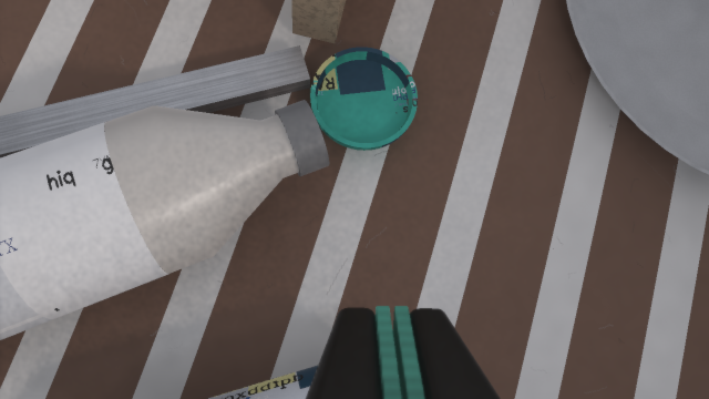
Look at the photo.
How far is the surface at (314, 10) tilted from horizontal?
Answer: About 90°.
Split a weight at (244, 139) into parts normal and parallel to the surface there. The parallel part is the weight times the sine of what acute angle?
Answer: About 29°.
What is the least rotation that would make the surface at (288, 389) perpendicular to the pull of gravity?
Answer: About 56°.
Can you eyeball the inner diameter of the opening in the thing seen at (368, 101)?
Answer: About 5 cm.
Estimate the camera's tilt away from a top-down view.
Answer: About 14°.
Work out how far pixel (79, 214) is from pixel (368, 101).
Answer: About 14 cm.
